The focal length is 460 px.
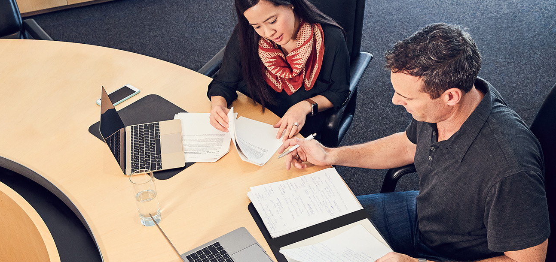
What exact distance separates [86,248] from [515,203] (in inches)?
46.0

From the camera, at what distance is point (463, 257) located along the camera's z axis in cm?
133

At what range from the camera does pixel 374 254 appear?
1.16m

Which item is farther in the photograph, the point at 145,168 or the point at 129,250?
the point at 145,168

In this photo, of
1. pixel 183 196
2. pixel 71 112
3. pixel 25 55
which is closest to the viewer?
pixel 183 196

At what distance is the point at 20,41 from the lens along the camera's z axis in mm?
2125

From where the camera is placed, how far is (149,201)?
4.20 ft

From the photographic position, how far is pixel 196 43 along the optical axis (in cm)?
346

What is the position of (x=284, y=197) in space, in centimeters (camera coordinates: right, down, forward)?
(2, 19, 134)

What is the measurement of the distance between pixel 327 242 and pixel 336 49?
807 millimetres

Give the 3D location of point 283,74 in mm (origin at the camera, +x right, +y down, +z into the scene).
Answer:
(21, -217, 1759)

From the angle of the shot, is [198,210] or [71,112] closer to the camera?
[198,210]

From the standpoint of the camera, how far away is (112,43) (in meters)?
3.47

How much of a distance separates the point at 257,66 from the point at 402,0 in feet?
8.33

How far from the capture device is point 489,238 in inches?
44.8

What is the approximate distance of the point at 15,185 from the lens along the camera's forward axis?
1581 millimetres

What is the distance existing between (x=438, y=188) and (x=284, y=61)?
2.50ft

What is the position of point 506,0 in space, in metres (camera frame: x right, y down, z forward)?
(1.86, -1.06, 3.72)

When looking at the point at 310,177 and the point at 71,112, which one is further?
the point at 71,112

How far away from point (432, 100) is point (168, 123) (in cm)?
91

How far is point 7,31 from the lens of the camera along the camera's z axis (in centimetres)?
229

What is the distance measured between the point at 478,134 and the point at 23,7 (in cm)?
370

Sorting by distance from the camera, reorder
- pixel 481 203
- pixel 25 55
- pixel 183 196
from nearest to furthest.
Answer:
1. pixel 481 203
2. pixel 183 196
3. pixel 25 55
